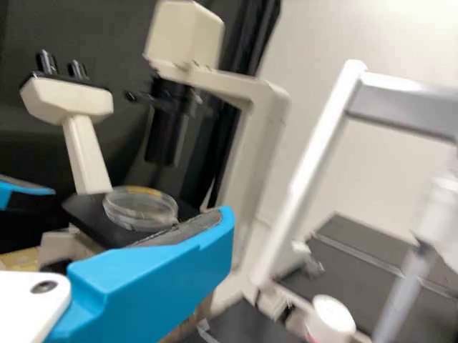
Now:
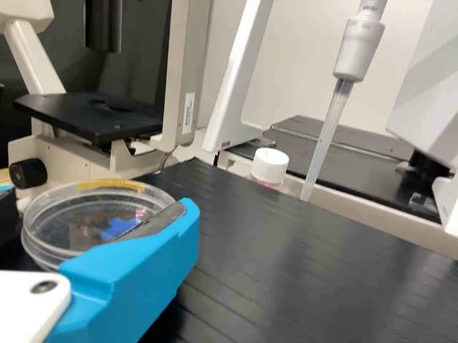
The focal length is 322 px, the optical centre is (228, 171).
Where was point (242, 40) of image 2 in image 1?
[305, 174]
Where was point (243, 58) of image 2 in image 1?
[304, 192]
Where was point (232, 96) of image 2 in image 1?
[288, 228]
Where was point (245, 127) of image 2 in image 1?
[296, 255]
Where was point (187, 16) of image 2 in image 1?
[254, 153]
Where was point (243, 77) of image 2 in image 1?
[301, 209]
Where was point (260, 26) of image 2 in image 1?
[324, 160]
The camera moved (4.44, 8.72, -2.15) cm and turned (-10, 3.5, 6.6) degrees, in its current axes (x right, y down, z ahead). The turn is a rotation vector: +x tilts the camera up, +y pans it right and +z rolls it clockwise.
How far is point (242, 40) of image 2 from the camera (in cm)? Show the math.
Match in image 1: (305, 174)
Lens distortion: small
Corrected for the turn = (305, 174) rotated by (10, -3.5, -6.6) degrees = (282, 110)
Shift in y = 110 - 40 = 70 px
Pixels from centre = 110 - 171 = -61 px
Depth = (focal length × move down - pixels from centre × move ahead) / shift = (322 × 8.72 - (-61) × (-2.15)) / 70 = (2807.84 - 131.15) / 70 = 2676.69 / 70 = 38.2 cm
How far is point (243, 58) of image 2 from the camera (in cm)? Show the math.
Match in image 1: (304, 192)
Lens distortion: small
Corrected for the turn = (304, 192) rotated by (10, -3.5, -6.6) degrees = (283, 128)
Shift in y = 128 - 58 = 70 px
Pixels from centre = 128 - 171 = -43 px
Depth = (focal length × move down - pixels from centre × move ahead) / shift = (322 × 8.72 - (-43) × (-2.15)) / 70 = (2807.84 - 92.45) / 70 = 2715.39 / 70 = 38.8 cm
